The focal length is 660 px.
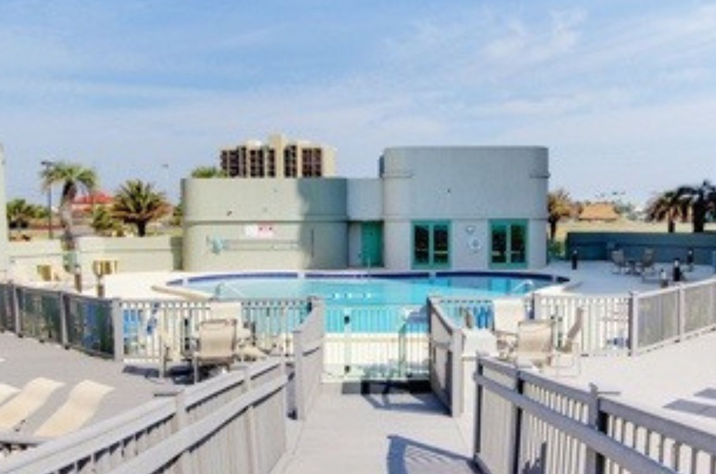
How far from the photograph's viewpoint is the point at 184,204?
35.7 metres

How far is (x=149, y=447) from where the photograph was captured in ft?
10.7

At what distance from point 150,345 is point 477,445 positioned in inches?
322

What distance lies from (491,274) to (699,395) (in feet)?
74.0

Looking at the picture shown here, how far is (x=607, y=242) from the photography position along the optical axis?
38.0m

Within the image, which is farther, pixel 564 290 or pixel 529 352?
pixel 564 290

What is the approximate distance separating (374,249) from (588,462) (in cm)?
3233

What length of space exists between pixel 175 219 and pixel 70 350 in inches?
1579

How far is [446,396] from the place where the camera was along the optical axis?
375 inches

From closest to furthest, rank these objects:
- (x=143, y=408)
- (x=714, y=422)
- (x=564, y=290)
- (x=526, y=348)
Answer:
(x=714, y=422), (x=143, y=408), (x=526, y=348), (x=564, y=290)

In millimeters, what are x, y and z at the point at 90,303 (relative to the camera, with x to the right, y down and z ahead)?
(-5396, 1393, 13523)

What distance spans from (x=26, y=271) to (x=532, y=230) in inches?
914

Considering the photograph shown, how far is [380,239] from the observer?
3592cm

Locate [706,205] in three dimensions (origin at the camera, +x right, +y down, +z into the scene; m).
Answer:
(20.13, -1.71, 37.64)

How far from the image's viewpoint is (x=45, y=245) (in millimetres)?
32879

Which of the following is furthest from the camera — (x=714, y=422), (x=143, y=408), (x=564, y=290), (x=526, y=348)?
(x=564, y=290)

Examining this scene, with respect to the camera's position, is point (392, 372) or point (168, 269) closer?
point (392, 372)

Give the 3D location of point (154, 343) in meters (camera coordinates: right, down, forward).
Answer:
(-3.96, 2.12, 12.96)

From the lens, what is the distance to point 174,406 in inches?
145

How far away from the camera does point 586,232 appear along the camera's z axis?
3904 cm

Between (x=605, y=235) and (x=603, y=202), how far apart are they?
42.0 meters

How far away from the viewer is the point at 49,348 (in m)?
14.1

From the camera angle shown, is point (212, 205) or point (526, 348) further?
point (212, 205)
